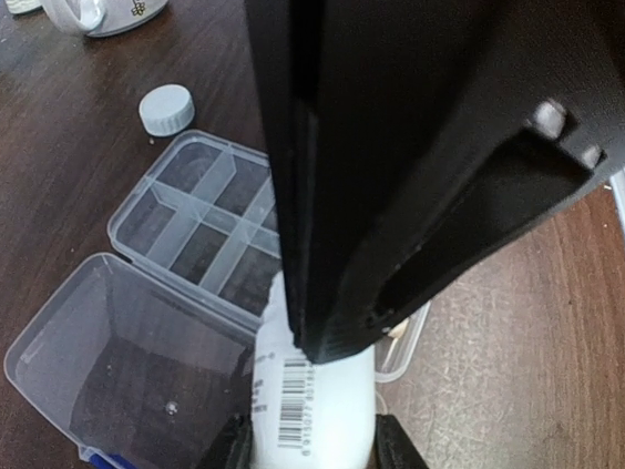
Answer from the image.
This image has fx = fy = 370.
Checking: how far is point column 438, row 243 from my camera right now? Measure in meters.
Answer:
0.065
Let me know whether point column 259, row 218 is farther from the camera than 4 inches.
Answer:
Yes.
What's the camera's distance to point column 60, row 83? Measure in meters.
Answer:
0.214
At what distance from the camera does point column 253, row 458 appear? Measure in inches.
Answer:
2.9
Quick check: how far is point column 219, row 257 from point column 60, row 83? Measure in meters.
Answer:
0.201
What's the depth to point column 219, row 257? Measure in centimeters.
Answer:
14.5
